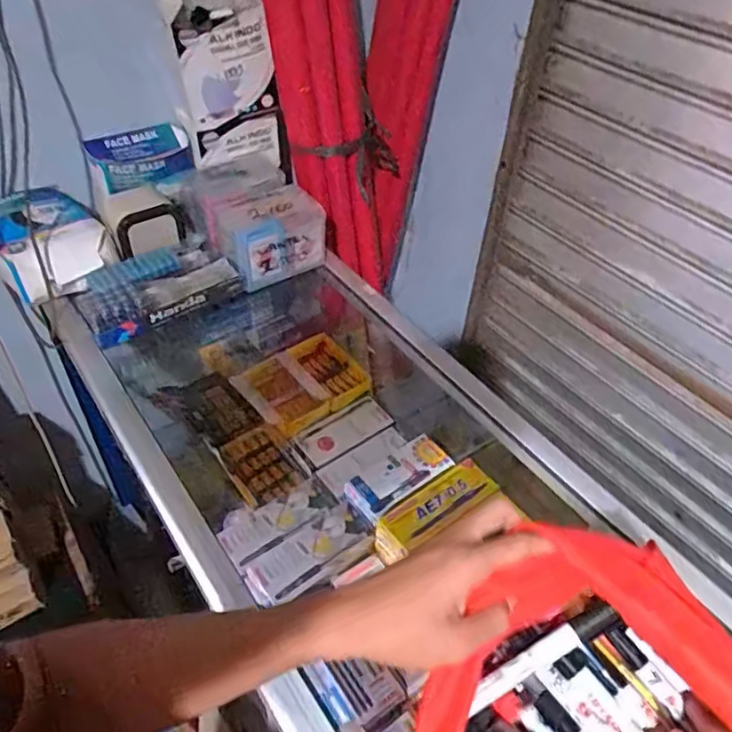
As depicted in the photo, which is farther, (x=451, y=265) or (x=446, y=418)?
(x=451, y=265)

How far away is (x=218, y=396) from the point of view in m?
0.925

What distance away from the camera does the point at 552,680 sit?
0.414m

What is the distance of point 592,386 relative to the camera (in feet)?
3.489

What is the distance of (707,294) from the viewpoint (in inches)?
31.44

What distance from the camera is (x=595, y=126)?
0.828 meters

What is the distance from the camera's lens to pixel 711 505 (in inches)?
36.87

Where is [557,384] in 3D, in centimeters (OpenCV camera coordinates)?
(36.1, 3.4, 112.1)

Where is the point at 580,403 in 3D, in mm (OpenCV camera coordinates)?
(396, 70, 1095)

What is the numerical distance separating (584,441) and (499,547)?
0.792m

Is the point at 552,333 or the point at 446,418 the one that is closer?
the point at 446,418

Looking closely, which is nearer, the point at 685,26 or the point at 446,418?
the point at 685,26

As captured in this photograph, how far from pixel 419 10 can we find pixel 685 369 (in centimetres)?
69.1

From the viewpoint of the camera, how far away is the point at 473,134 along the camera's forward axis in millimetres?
1196

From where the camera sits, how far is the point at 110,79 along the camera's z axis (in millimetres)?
863

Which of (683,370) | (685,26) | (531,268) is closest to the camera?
(685,26)

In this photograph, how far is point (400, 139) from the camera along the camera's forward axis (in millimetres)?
1015

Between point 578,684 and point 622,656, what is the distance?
42 mm

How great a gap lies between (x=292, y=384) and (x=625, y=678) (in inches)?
23.65

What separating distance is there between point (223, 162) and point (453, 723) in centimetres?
71.4

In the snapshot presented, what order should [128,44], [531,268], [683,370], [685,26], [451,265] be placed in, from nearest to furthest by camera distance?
[685,26]
[128,44]
[683,370]
[531,268]
[451,265]

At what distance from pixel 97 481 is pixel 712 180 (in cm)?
113.9

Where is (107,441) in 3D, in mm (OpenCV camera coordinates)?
(-485, 143, 1110)
